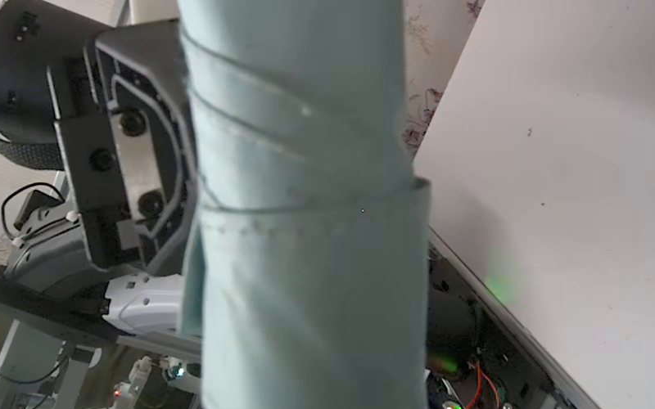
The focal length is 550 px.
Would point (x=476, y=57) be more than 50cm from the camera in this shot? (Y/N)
Y
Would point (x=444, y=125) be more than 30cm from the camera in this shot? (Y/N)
Y
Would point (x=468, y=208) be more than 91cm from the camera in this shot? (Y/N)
N
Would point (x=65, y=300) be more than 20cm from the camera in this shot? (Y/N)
Y
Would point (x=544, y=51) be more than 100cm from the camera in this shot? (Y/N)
N
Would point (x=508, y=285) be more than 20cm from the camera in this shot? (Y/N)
Y
